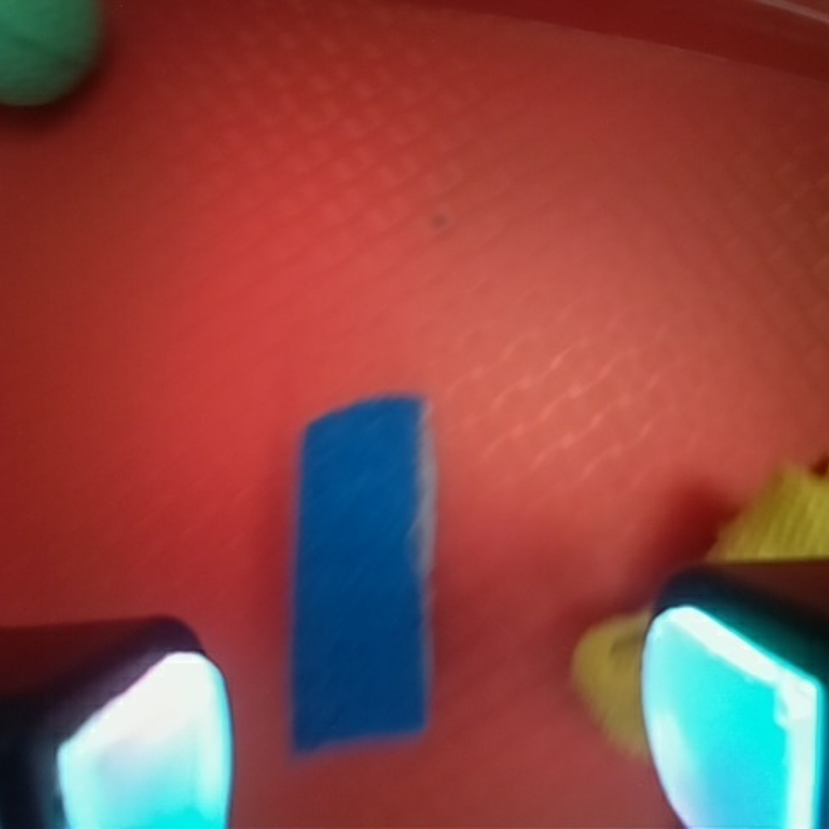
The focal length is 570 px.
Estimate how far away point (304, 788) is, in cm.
12.8
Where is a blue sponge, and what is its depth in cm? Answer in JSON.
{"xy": [361, 572], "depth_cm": 11.3}
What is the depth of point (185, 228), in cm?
13.7
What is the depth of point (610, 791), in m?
0.126
